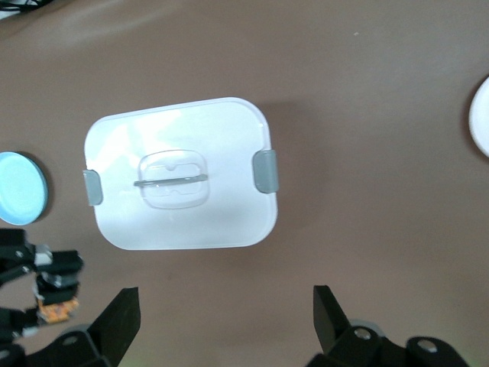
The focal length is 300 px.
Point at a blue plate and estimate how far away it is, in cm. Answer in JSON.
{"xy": [23, 181], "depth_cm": 74.1}
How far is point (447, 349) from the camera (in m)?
0.093
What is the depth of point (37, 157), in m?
0.731
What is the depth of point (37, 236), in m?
0.768
